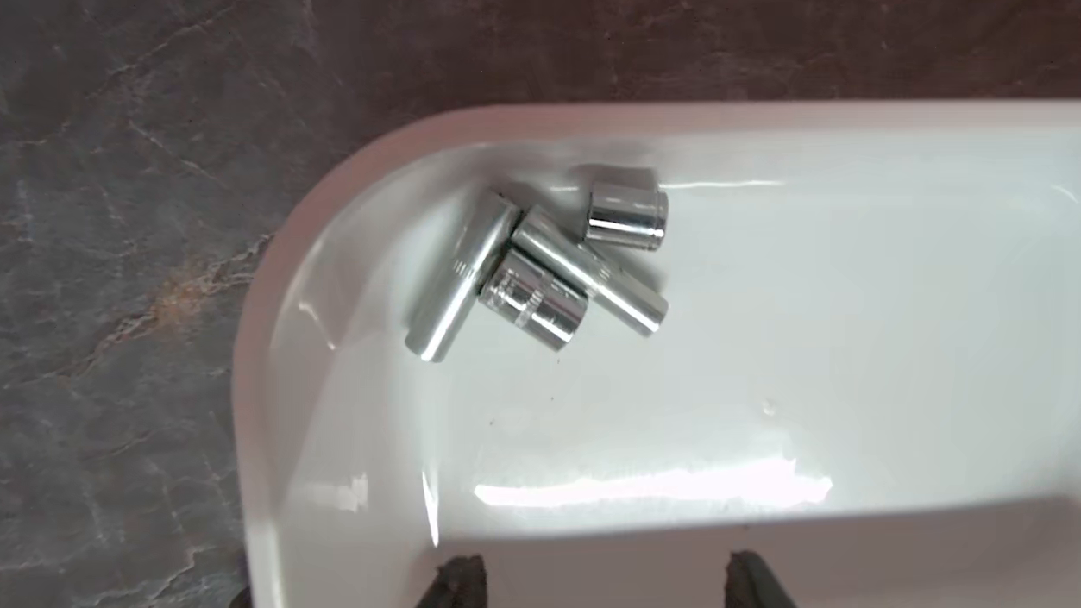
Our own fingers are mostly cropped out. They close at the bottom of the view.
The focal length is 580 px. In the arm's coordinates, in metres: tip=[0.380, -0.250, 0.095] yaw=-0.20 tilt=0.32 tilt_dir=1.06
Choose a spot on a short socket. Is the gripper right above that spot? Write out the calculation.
Short socket: at (543, 306)
Going straight down, the gripper lands at: (576, 389)
Gap right in the picture ≈ -0.009 m
Gap up in the picture ≈ 0.027 m
Picture right, in the arm's axes = (cos(yaw), sin(yaw)) = (cos(-0.20), sin(-0.20)) = (0.980, -0.199)
Picture up, in the arm's axes = (-sin(yaw), cos(yaw)) = (0.199, 0.980)
Move = gap right · picture right + gap up · picture up = -0.009 · (0.980, -0.199) + 0.027 · (0.199, 0.980) = (-0.003, 0.028) m
Target = tip + move = (0.380, -0.250) + (-0.003, 0.028) = (0.377, -0.222) m
Distance to move = √((-0.003)² + 0.028²) = 0.028 m
Lined up (within 0.02 m)? 0.028 ≥ 0.02, so no
